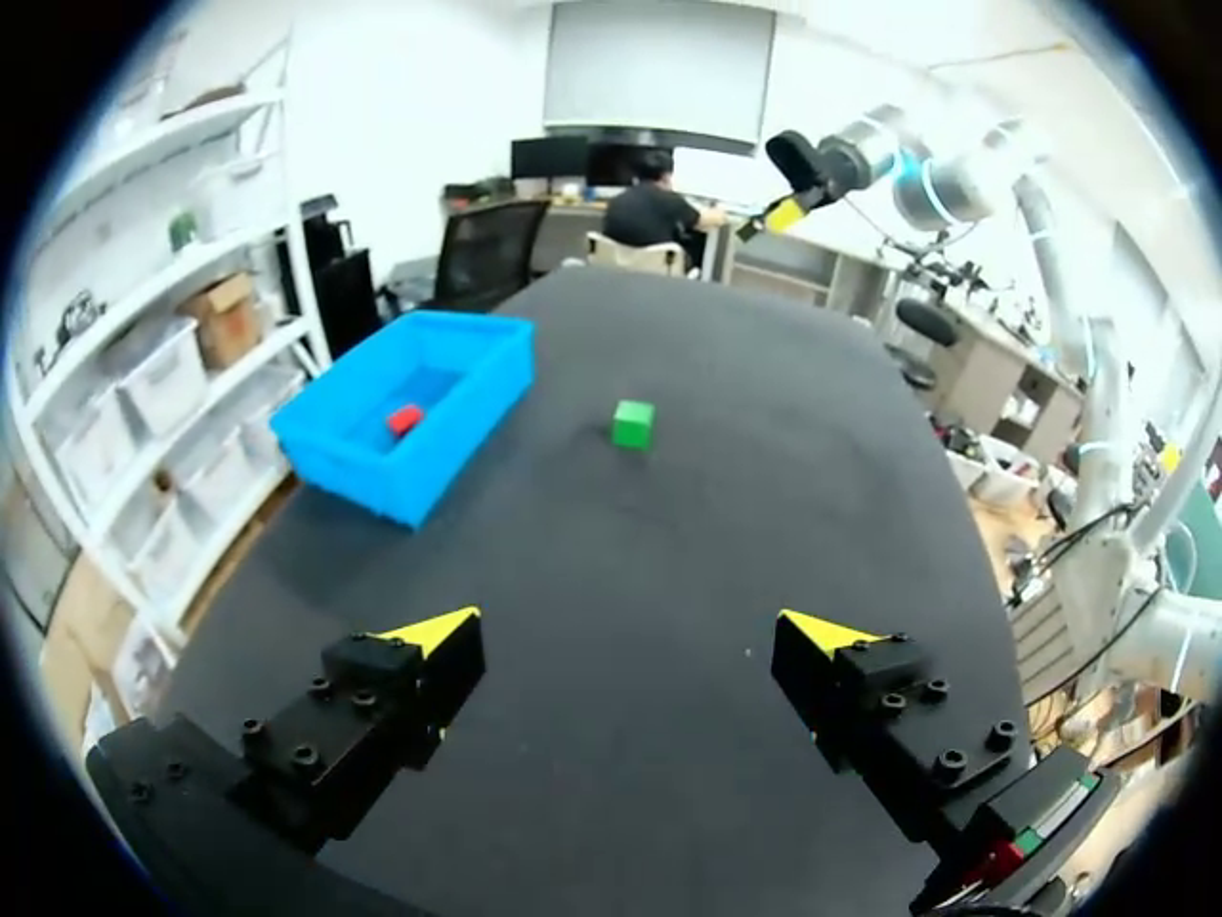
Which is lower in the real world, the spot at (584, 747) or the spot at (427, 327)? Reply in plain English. It's the spot at (584, 747).
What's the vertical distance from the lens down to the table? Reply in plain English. It's 23 centimetres up.
